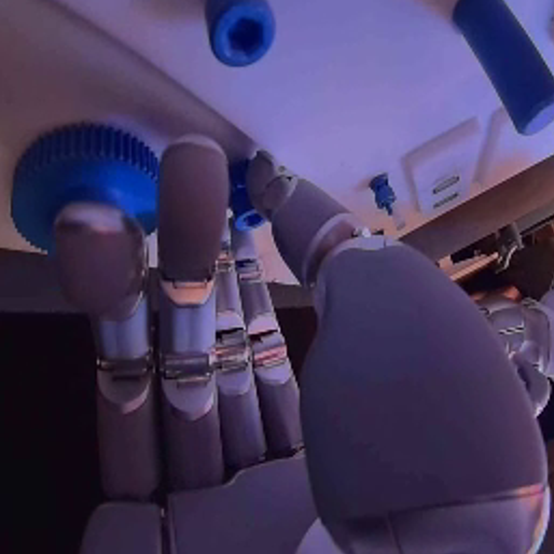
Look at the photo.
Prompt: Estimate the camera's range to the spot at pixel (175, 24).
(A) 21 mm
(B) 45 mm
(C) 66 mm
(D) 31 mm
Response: C

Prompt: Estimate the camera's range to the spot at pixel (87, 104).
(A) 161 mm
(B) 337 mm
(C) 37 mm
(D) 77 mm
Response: D

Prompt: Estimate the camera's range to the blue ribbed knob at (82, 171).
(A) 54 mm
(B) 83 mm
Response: B

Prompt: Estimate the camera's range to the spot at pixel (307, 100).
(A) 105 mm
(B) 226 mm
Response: A

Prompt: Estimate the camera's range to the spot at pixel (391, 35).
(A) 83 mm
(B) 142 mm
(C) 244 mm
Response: A

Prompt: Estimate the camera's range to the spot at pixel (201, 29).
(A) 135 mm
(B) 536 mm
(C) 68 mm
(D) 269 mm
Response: C

